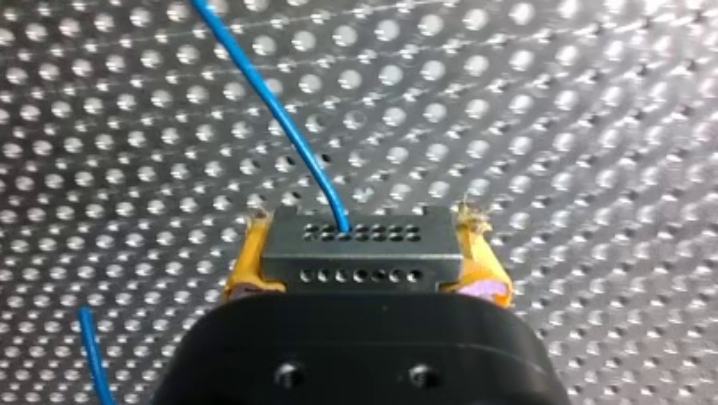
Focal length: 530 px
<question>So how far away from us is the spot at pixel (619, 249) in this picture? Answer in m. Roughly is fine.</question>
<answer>~0.27 meters</answer>
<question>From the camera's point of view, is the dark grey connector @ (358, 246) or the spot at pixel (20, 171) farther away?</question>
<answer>the spot at pixel (20, 171)</answer>
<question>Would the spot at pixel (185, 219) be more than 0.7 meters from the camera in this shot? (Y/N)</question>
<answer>N</answer>
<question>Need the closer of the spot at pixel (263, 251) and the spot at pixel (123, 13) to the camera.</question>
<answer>the spot at pixel (263, 251)</answer>
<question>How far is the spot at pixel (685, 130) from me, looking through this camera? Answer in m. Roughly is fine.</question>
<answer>~0.25 meters</answer>
